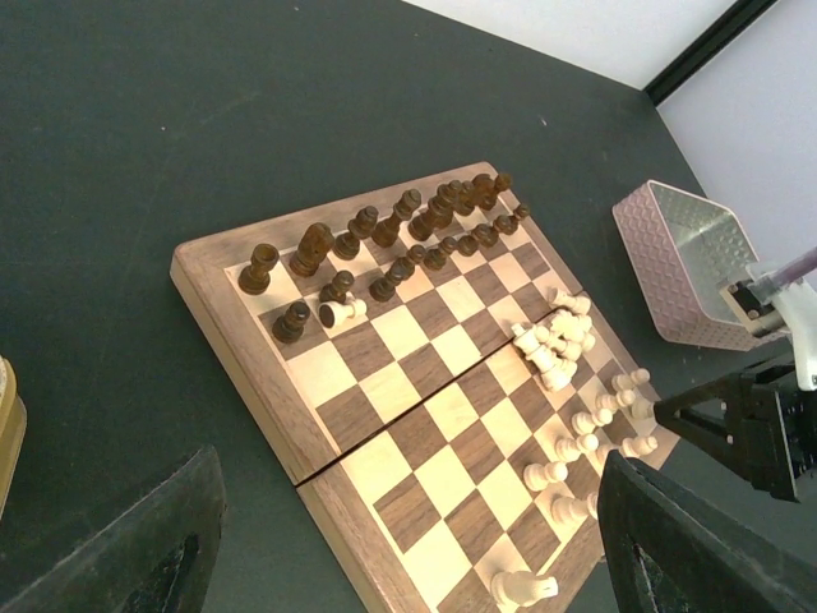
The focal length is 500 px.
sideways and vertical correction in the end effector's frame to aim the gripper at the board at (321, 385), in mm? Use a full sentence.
To center the board at (321, 385) on the tool axis, the gripper moves 52 mm to the left and 84 mm down.
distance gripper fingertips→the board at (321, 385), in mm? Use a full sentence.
Measured from the fingertips, the board at (321, 385) is 185 mm away.
